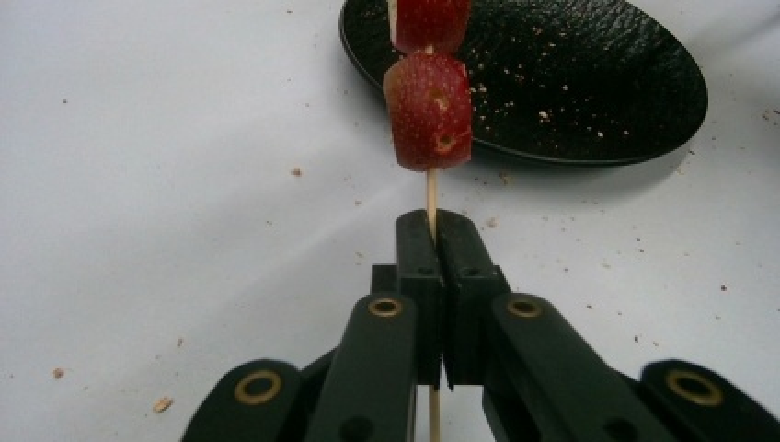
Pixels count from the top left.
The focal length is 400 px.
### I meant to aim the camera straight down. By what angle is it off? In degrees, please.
37

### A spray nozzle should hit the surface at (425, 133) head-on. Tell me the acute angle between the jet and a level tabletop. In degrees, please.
24

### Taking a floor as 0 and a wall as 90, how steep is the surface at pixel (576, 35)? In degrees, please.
8

